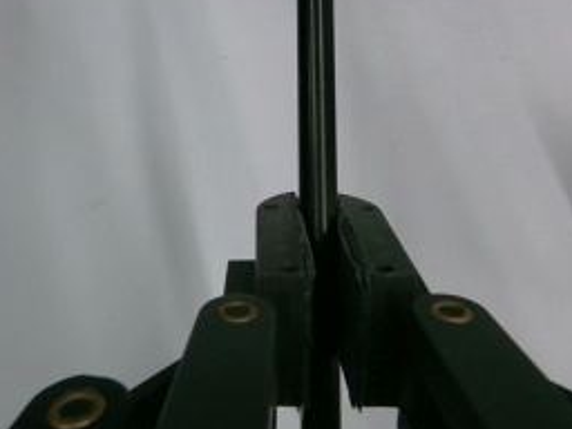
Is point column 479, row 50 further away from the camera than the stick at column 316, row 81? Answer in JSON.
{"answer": true}
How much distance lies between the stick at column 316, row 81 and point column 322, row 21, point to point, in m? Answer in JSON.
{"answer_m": 0.011}
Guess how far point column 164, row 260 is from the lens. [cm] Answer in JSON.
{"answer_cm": 16.9}
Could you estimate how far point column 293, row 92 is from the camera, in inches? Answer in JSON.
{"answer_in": 8.2}
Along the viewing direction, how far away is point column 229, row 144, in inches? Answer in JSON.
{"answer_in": 7.5}
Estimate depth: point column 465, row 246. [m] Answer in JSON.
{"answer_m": 0.207}
